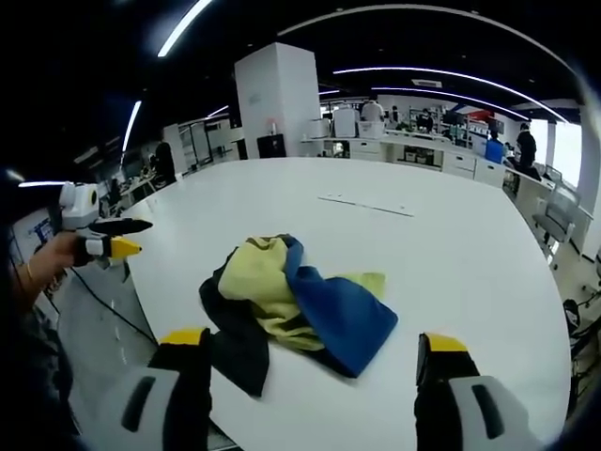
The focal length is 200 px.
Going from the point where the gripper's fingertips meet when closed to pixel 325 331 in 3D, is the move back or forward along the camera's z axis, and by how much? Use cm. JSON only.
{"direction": "forward", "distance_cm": 7.4}

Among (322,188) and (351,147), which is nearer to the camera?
(322,188)

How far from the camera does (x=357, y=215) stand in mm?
501

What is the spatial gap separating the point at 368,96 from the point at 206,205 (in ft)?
23.947

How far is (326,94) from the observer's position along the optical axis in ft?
18.494

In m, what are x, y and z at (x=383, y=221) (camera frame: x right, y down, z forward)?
(0.180, -0.048, 0.466)

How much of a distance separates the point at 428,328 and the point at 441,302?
5.7 centimetres

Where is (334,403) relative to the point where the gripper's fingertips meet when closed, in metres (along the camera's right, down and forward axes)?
(0.014, 0.119, 0.031)

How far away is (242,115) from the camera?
2.708 meters

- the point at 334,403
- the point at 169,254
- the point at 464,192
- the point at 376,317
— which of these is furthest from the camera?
the point at 464,192

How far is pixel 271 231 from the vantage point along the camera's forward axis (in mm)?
475

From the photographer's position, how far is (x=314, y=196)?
0.635 meters

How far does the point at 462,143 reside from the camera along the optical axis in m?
3.668

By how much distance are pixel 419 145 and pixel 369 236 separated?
2.214 metres

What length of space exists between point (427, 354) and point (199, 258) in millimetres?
462

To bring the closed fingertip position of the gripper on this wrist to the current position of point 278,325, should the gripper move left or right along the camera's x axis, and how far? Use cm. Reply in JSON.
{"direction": "left", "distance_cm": 5.3}

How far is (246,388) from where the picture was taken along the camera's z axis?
0.177 meters

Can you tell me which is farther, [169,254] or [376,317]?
[169,254]

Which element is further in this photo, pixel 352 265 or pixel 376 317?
pixel 352 265

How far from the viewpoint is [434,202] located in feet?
1.761

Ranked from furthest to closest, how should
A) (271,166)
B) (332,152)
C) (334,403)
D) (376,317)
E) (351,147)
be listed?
(332,152), (351,147), (271,166), (376,317), (334,403)

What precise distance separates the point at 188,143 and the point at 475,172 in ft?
22.560

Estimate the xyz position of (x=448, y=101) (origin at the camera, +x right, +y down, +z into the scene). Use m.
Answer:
(4.480, -4.561, 4.058)

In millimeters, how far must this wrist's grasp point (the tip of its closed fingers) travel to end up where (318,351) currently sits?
122

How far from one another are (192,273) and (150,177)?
501.4cm

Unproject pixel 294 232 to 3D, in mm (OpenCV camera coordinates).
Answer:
(-38, -19, 460)

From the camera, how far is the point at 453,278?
0.282 metres
